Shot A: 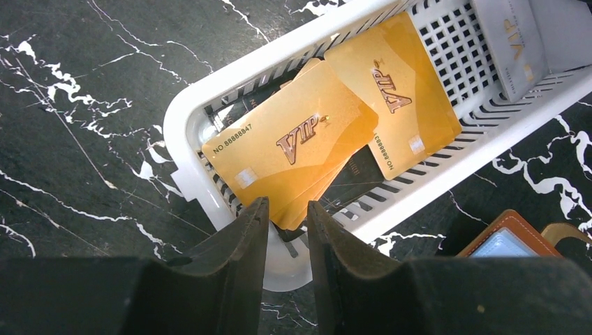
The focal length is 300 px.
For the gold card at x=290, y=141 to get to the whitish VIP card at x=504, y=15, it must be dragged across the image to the right.
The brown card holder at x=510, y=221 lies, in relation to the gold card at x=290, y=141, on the right side of it in the image.
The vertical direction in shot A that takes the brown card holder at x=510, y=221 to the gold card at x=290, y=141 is up.
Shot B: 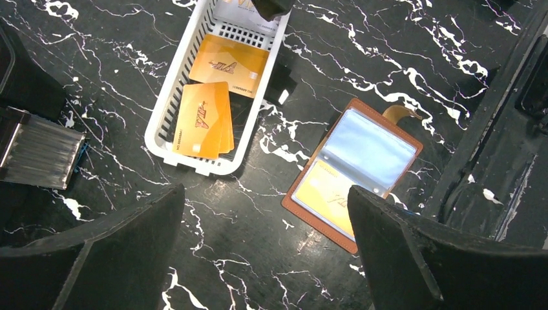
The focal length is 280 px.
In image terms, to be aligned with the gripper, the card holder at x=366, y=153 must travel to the left.
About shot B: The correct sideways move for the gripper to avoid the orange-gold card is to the right.
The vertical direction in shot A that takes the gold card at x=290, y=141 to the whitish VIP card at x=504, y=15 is up.
